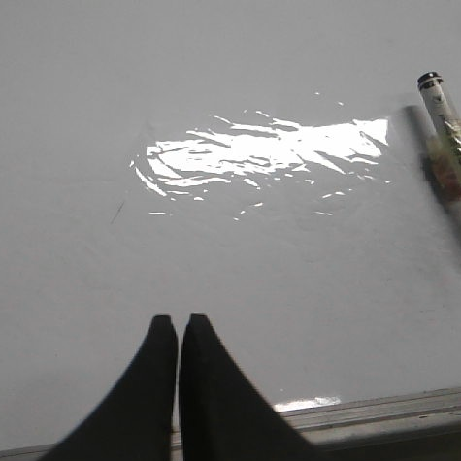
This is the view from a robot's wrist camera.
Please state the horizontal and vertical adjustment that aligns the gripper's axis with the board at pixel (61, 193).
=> 2.7in left and 0.8in down
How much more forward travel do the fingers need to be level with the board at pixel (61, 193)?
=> 7.3in
